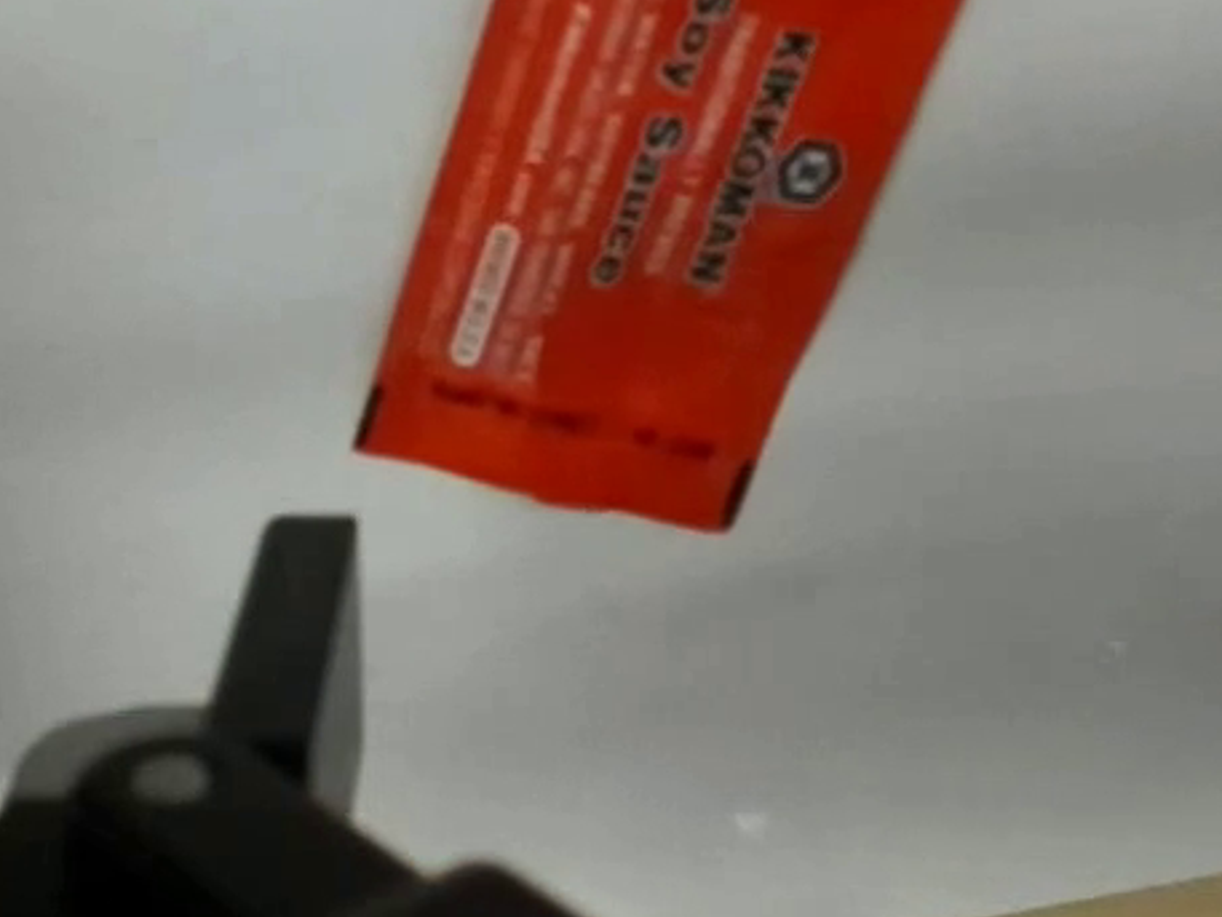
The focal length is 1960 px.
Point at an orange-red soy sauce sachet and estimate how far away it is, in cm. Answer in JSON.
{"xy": [688, 140], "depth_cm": 20.0}
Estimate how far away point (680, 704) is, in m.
0.248
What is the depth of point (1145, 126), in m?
0.205
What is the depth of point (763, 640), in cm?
24.2
